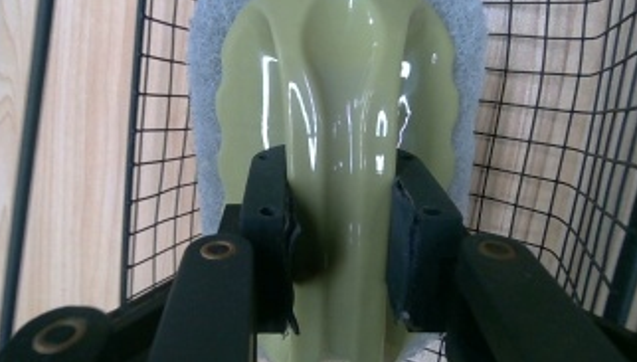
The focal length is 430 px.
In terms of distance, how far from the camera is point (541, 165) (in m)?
0.174

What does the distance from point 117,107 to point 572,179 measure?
23.9 centimetres

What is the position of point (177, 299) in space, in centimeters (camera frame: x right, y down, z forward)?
(-2.0, 1.7, 6.1)

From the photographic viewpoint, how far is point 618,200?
16.7 centimetres

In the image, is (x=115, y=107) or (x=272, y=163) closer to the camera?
(x=272, y=163)

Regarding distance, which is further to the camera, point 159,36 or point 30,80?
point 30,80

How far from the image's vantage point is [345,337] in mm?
90

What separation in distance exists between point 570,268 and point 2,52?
1.200ft

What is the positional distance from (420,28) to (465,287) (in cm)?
5.4

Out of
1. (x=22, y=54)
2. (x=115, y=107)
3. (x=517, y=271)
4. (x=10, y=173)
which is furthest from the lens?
(x=10, y=173)

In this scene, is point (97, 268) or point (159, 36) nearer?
point (159, 36)

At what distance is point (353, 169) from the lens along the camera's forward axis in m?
0.086

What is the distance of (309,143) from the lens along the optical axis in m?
0.085

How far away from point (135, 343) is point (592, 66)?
0.175m

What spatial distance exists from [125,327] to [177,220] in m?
0.189

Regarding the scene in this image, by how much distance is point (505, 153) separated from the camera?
0.584 feet

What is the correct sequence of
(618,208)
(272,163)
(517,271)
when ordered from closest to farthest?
(517,271)
(272,163)
(618,208)

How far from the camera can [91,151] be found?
267 mm

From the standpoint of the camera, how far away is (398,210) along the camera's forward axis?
0.086 metres

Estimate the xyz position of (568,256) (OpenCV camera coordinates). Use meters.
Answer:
(0.097, 0.029, 0.175)

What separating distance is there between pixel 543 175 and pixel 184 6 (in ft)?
0.622

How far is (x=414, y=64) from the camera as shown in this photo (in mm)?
95

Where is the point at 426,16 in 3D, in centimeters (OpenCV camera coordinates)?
(2.3, -3.5, 9.2)
